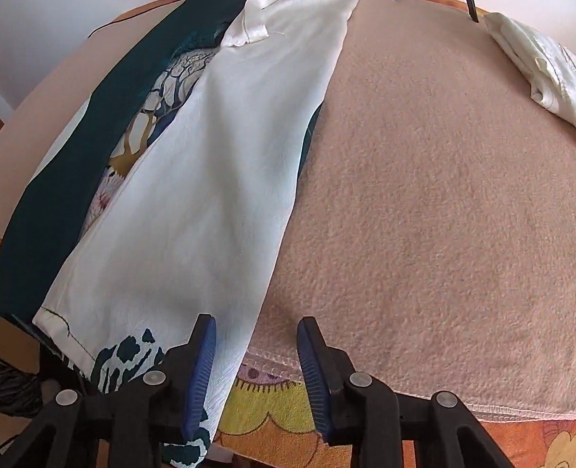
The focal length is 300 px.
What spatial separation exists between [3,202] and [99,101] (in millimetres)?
143

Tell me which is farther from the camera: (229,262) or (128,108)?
(128,108)

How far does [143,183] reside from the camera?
16.1 cm

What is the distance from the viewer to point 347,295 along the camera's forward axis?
0.432 ft

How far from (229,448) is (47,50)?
4.039 ft

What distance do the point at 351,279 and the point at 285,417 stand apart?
7.0 cm

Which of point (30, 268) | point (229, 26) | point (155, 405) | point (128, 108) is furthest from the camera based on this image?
point (229, 26)

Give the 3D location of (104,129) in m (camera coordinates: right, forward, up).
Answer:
(-0.147, 0.198, 0.088)

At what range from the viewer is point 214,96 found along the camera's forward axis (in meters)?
0.20

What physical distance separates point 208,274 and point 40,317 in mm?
106

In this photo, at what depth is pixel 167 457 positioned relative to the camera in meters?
0.10

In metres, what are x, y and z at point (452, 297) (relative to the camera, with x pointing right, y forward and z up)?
(0.079, 0.122, -0.029)

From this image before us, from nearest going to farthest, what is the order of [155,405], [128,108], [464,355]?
[155,405] < [464,355] < [128,108]

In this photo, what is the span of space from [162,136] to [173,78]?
8.5cm

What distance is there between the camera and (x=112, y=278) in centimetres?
13.4

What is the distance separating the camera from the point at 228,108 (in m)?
0.19

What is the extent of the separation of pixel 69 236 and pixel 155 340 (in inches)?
3.76

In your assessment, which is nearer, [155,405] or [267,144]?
[155,405]

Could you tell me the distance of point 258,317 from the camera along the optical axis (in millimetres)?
123

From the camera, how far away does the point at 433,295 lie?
12.5cm

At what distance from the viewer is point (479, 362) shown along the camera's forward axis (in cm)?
10.5

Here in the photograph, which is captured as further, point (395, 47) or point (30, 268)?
point (395, 47)

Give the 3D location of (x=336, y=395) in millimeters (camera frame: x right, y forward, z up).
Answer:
(14, 71, -43)
